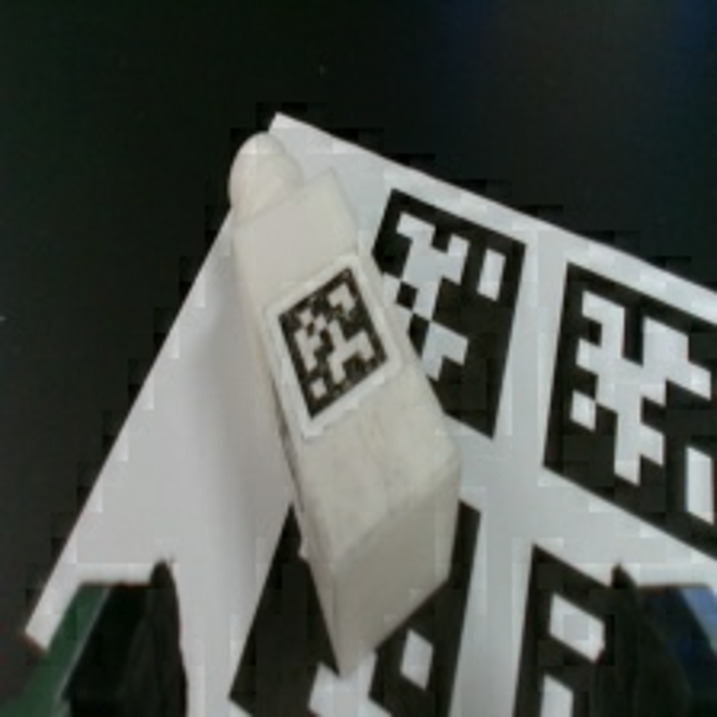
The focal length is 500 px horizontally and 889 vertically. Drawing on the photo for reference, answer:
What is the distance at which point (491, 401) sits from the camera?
144mm

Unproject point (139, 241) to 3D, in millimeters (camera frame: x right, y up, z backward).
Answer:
(-78, 22, -176)

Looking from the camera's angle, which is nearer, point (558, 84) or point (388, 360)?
point (388, 360)

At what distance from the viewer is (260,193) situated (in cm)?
14.4

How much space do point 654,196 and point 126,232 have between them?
183 millimetres

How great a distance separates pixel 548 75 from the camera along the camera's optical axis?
8.05 inches

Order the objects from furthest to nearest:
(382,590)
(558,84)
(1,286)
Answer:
1. (558,84)
2. (1,286)
3. (382,590)

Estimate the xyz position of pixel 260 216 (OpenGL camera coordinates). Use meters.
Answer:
(-0.027, 0.020, -0.130)

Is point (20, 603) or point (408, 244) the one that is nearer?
point (20, 603)

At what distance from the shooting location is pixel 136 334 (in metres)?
0.160

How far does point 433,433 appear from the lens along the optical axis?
0.103 meters

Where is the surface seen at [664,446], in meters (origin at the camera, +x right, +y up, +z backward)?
(0.081, -0.014, -0.137)

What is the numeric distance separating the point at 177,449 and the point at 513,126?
13.6 cm

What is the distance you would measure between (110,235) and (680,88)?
8.52 inches

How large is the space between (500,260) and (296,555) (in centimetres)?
8.5

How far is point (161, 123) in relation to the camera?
0.661ft

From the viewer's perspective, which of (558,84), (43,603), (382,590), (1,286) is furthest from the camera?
(558,84)

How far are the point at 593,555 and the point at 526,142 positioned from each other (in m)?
0.096

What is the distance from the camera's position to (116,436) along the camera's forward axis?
14.5 centimetres

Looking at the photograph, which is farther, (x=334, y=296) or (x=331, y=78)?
(x=331, y=78)

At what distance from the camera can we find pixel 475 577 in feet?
0.410

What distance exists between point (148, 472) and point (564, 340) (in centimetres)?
12.2

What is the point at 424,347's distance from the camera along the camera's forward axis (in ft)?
0.501
